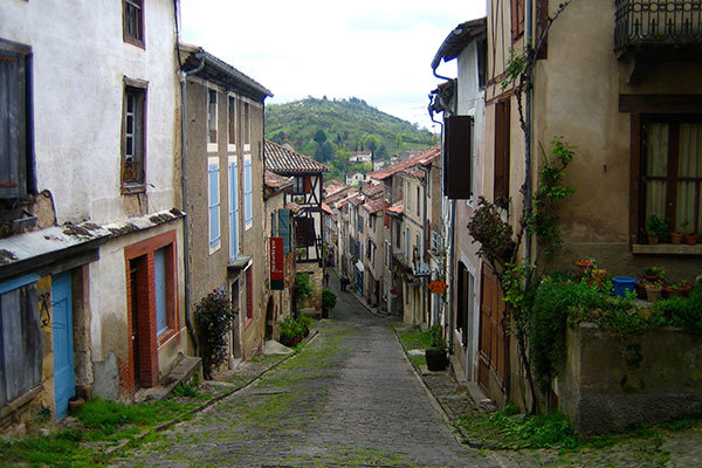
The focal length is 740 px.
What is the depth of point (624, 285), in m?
8.93
